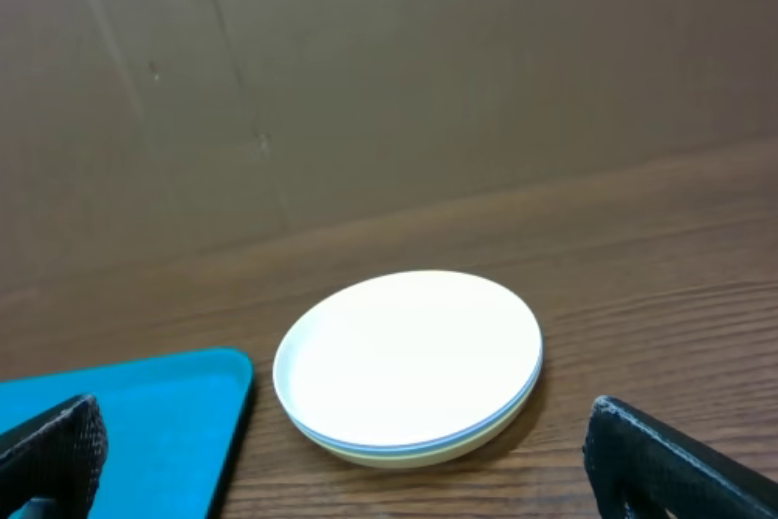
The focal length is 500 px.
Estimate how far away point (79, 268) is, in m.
0.711
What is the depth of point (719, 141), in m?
0.557
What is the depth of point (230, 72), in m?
0.572
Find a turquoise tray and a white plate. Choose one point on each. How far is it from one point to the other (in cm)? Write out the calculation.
Turquoise tray: at (172, 400), depth ≈ 40.2 cm
White plate: at (406, 357), depth ≈ 36.9 cm
Offset across the image ≈ 18.8 cm
Depth offset = 40.2 − 36.9 = 3.3 cm
Straight-line distance = √(offset across the image² + depth offset²) = √(18.8² + 3.3²) = 19.1 cm
